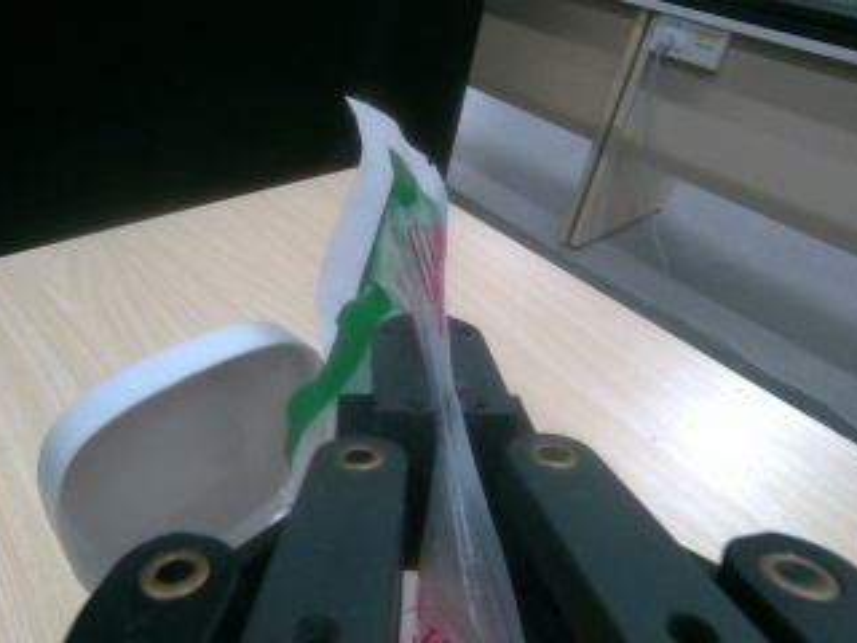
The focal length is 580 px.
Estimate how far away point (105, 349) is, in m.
0.382
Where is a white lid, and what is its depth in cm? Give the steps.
Position in the image: (164, 462)
Edge pixels: (44, 498), (286, 417)
Span in the image = sqrt((286 - 44)^2 + (498 - 417)^2) = 255 px
True span ≈ 6.3 cm
Depth = focal length * true span / span in the image = 580 * 6.3 / 255 = 14.3 cm
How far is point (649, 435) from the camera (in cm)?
37.4
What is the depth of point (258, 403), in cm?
15.3
